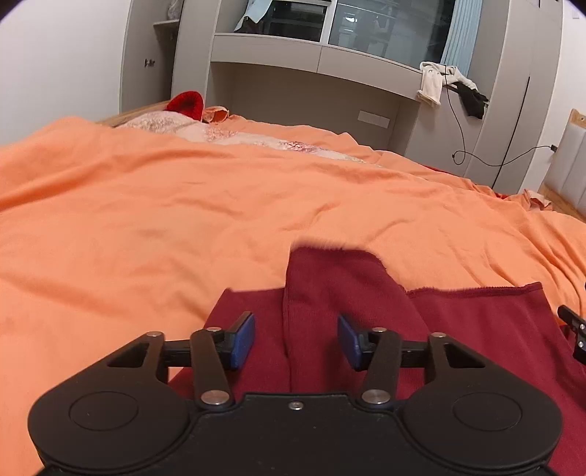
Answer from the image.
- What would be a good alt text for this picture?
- A black gripper with blue fingertips reaches toward dark red fabric on an orange-covered surface.
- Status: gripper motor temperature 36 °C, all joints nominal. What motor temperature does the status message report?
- 36 °C
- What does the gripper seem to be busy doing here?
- Handling or folding cloth
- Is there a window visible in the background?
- Yes, there is a window at the back.
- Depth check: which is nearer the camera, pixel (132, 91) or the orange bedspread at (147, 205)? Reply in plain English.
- That's the orange bedspread at (147, 205).
